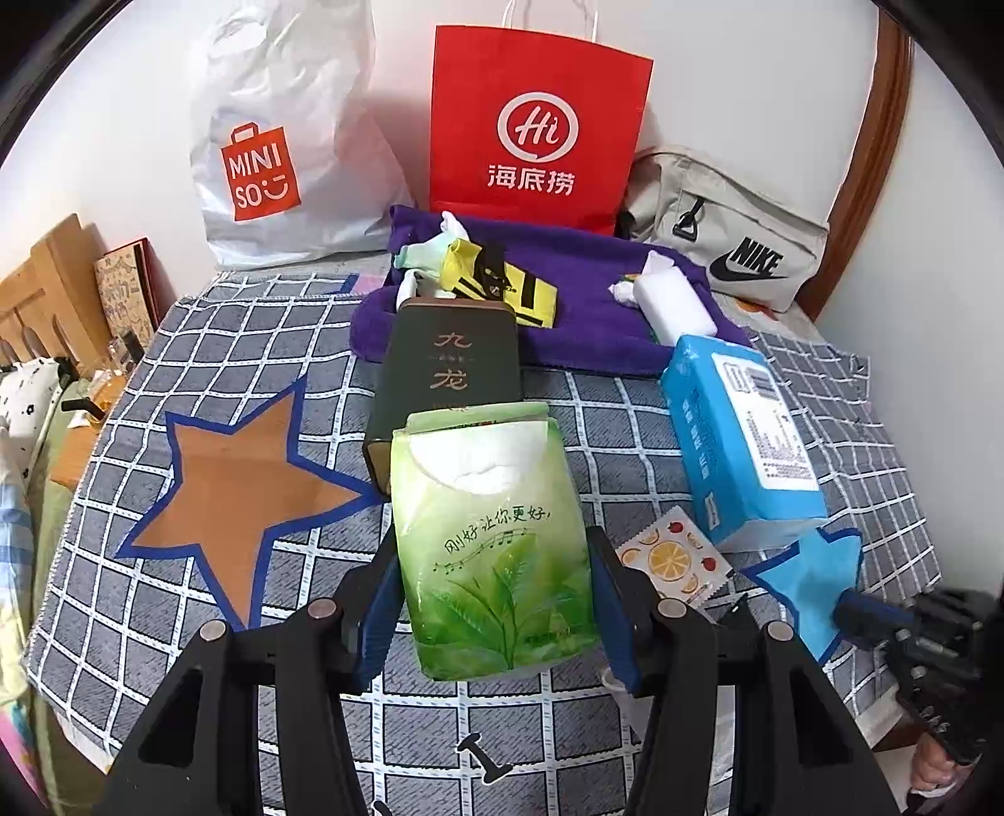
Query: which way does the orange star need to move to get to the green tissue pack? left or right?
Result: Right.
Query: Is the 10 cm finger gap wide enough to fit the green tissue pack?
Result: Yes.
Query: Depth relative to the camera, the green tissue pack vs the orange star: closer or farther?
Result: Closer.
